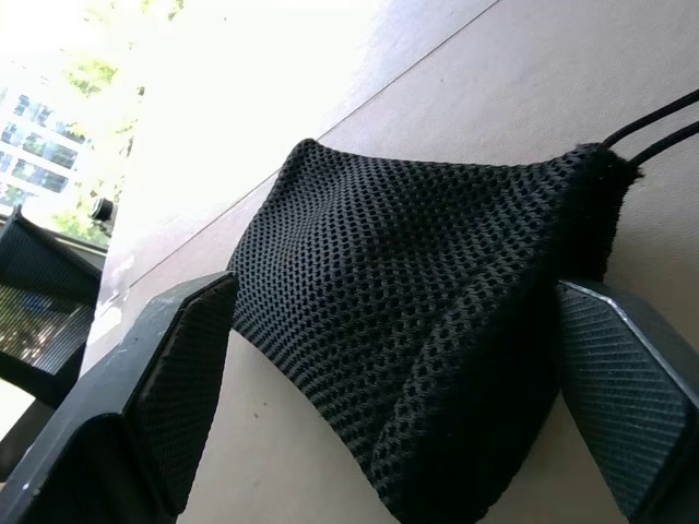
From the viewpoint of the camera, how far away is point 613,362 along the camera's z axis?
0.07 m

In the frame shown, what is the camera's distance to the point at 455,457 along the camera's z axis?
0.08 m

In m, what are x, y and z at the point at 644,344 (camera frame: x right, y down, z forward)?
(0.045, 0.012, 0.064)

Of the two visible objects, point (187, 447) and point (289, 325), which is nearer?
point (187, 447)

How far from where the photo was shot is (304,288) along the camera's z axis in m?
0.13

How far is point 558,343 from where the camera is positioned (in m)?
0.09

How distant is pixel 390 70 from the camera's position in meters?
0.20

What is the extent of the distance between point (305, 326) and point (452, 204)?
54mm

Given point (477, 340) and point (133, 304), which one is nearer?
point (477, 340)

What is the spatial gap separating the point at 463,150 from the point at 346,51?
0.12m

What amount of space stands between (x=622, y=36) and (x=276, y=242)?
129mm

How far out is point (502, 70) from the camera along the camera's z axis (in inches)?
5.97

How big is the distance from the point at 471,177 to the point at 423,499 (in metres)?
0.08

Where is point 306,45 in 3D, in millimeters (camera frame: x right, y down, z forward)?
(-28, -140, 273)

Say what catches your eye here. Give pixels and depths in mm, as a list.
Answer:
- black drawstring pouch [437,317]: 95 mm

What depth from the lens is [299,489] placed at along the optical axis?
0.464 ft

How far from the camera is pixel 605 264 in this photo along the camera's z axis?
0.321 feet

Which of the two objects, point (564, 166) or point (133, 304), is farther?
point (133, 304)
